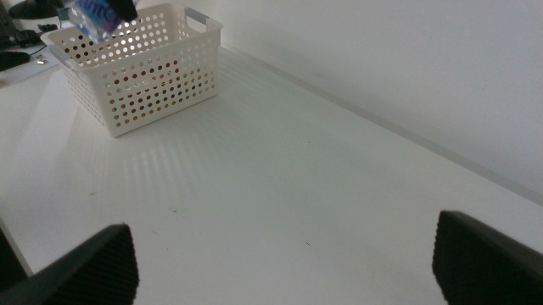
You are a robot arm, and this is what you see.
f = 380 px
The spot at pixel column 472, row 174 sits 25 in from the camera.
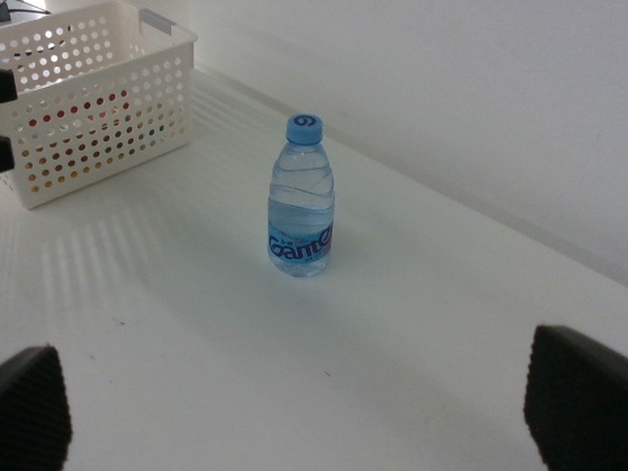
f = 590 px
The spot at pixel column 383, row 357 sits 21 in from the camera.
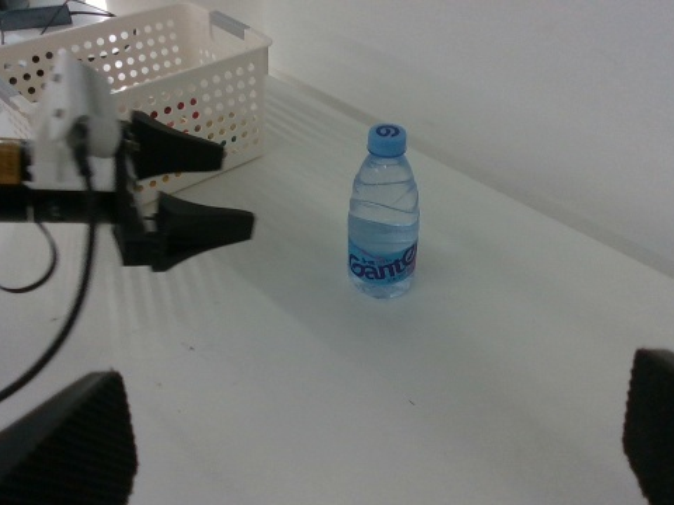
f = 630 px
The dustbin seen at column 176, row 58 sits 33 in from the camera.
